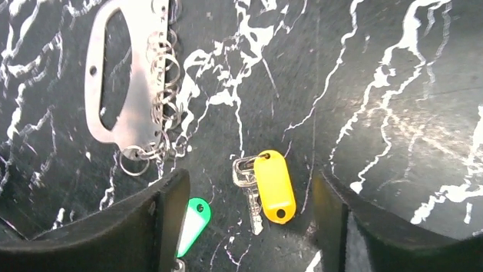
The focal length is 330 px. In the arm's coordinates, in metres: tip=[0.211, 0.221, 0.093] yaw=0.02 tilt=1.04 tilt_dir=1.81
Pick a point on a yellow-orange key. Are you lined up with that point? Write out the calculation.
Yellow-orange key: pixel (269, 166)
Going straight down, the gripper lands at: (294, 177)
Gap right in the picture ≈ -0.014 m
Gap up in the picture ≈ 0.007 m
Picture right, in the arm's axes = (cos(yaw), sin(yaw)) = (cos(0.02), sin(0.02)) = (1.000, 0.020)
Picture up, in the arm's axes = (-sin(yaw), cos(yaw)) = (-0.020, 1.000)
Move = gap right · picture right + gap up · picture up = -0.014 · (1.000, 0.020) + 0.007 · (-0.020, 1.000) = (-0.014, 0.007) m
Target = tip + move = (0.211, 0.221) + (-0.014, 0.007) = (0.197, 0.228) m
Length of the move = √((-0.014)² + 0.007²) = 0.016 m
Lined up (within 0.02 m)? 0.016 < 0.02, so yes
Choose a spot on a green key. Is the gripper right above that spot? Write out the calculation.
Green key: pixel (200, 212)
Going straight down, the gripper lands at: (294, 177)
Gap right in the picture ≈ -0.070 m
Gap up in the picture ≈ -0.025 m
Picture right, in the arm's axes = (cos(yaw), sin(yaw)) = (cos(0.02), sin(0.02)) = (1.000, 0.020)
Picture up, in the arm's axes = (-sin(yaw), cos(yaw)) = (-0.020, 1.000)
Move = gap right · picture right + gap up · picture up = -0.070 · (1.000, 0.020) + (-0.025) · (-0.020, 1.000) = (-0.070, -0.026) m
Target = tip + move = (0.211, 0.221) + (-0.070, -0.026) = (0.141, 0.195) m
Length of the move = √((-0.070)² + (-0.026)²) = 0.075 m
Lined up (within 0.02 m)? 0.075 ≥ 0.02, so no
